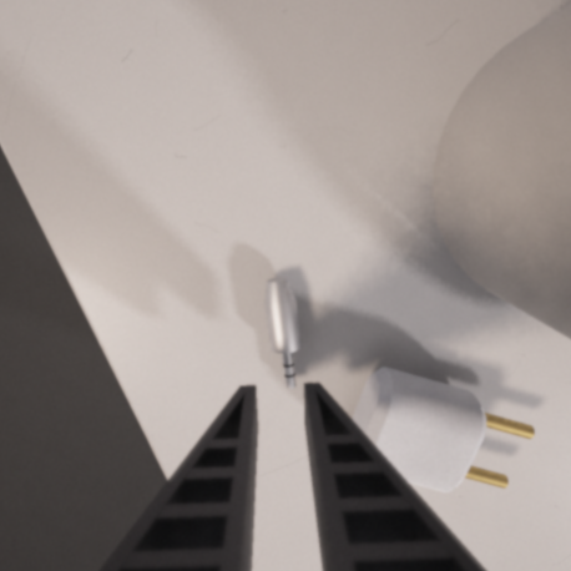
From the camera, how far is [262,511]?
0.506 feet

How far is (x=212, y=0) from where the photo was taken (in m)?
0.113

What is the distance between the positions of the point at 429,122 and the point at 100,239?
103mm

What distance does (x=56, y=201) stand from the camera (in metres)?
0.127

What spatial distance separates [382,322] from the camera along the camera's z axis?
0.135m

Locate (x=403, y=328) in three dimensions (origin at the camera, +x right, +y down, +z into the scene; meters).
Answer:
(0.037, 0.014, 0.136)

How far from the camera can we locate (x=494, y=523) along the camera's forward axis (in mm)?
154

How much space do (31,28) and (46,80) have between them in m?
0.013

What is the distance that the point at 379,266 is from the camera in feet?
0.429

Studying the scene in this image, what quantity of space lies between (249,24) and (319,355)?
0.098 metres

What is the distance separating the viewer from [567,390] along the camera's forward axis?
0.462 feet

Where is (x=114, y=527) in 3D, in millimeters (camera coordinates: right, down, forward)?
(-422, 597, 1020)

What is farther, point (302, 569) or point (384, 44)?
point (302, 569)

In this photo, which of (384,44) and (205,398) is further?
(205,398)

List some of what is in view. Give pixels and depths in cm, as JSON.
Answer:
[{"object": "plug", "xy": [283, 324], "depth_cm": 12.6}]

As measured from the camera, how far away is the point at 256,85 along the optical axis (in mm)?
118

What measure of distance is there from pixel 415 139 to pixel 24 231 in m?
0.913
